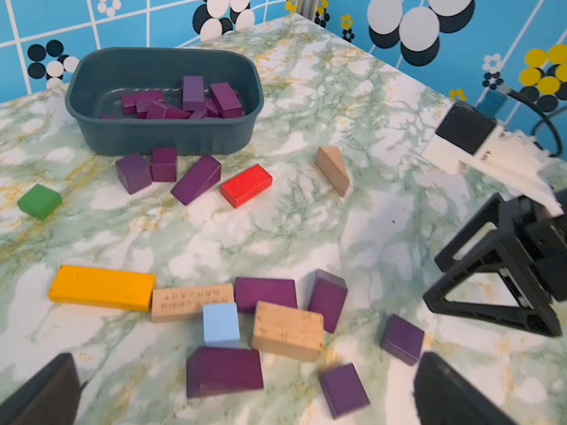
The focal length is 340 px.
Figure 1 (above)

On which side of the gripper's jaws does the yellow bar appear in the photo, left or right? Left
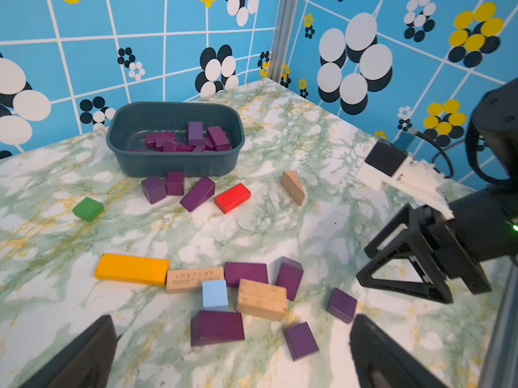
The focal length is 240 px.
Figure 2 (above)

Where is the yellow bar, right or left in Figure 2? Left
